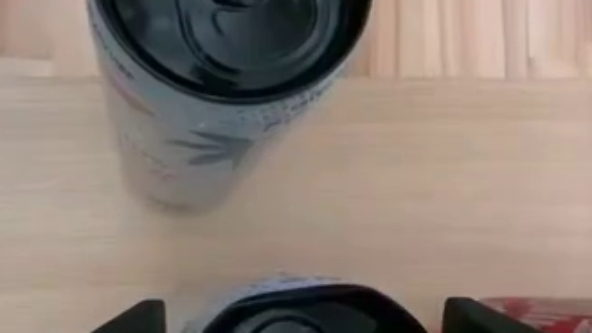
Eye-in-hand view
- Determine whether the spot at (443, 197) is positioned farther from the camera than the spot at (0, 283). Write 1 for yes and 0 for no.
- 1
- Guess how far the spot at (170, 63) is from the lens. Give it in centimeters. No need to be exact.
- ~11 cm
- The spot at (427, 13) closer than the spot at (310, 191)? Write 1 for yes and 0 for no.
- 0
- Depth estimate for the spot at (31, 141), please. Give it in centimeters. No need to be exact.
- ~24 cm
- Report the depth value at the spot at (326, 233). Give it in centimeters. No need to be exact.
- ~27 cm
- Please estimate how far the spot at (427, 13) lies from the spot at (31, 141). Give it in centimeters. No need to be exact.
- ~34 cm
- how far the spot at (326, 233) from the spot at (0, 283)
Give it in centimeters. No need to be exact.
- ~14 cm
